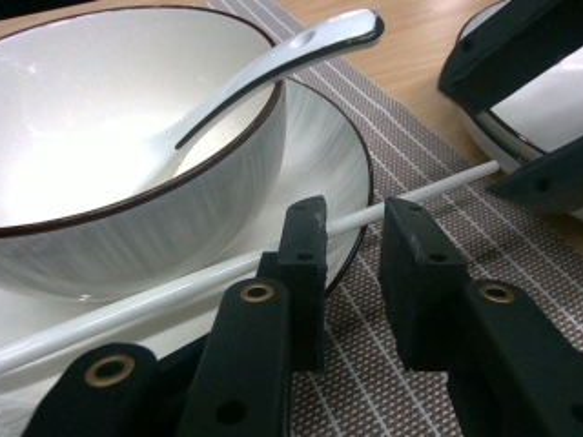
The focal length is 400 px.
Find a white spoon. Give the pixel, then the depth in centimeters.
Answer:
(277, 62), 10.7 centimeters

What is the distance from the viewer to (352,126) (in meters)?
0.16

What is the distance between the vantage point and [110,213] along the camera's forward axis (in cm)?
8.4

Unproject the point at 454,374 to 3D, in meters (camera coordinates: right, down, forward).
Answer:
(0.030, 0.029, 0.071)

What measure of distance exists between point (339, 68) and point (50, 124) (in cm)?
17.4

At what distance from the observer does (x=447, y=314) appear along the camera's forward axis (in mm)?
71

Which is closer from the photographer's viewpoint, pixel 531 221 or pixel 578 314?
pixel 578 314

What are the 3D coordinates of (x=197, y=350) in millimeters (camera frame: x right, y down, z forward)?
(-16, 23, 69)

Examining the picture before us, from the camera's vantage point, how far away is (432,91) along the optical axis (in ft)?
0.76

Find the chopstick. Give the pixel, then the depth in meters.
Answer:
[157, 295], 0.109 meters

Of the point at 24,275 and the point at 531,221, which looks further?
the point at 531,221

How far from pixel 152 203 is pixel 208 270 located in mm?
29

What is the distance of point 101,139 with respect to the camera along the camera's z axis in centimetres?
16.3

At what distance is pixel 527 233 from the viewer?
15.6cm

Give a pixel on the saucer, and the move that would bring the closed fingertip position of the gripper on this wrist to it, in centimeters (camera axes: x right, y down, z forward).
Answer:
(317, 137), offset (-0.5, -4.4, 6.8)

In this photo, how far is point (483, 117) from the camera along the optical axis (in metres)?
0.15

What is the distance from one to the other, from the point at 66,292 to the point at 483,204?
0.16m

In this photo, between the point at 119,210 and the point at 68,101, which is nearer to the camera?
the point at 119,210

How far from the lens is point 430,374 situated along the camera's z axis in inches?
4.87
